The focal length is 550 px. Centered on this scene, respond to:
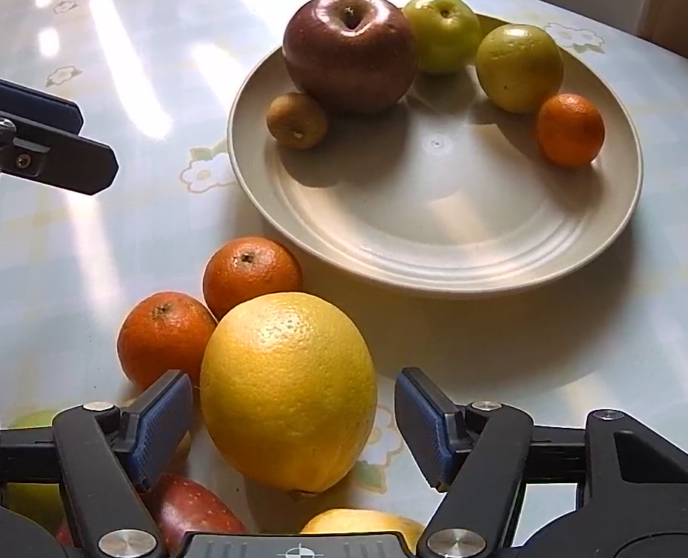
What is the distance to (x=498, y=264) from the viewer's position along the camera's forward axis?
23.0cm

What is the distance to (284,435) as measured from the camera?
151 mm

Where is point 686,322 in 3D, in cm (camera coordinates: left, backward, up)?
(-15.3, -21.6, -2.1)

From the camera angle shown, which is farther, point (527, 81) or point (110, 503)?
point (527, 81)

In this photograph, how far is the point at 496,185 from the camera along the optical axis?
10.03 inches

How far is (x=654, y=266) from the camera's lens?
232mm

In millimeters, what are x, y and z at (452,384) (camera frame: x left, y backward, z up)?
(-41, -208, -40)

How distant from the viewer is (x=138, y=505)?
6.6 cm

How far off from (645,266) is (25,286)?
29.1 cm

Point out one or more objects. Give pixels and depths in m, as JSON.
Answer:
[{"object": "large yellow citrus", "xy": [290, 389], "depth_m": 0.154}, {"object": "cream plate", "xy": [439, 235], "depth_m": 0.241}, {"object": "small brown fruit", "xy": [297, 120], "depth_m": 0.253}, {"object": "small mandarin", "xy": [570, 129], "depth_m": 0.238}, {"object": "big red apple", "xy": [351, 52], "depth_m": 0.240}]

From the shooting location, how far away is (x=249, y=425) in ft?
0.498

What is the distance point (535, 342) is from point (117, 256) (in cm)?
18.8

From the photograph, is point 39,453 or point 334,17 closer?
point 39,453

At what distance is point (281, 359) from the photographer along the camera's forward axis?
159mm

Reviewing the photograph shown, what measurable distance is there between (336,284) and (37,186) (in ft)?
0.584

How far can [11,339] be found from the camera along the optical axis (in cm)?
22.1

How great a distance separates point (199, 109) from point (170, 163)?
0.043 metres

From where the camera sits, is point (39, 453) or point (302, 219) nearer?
point (39, 453)
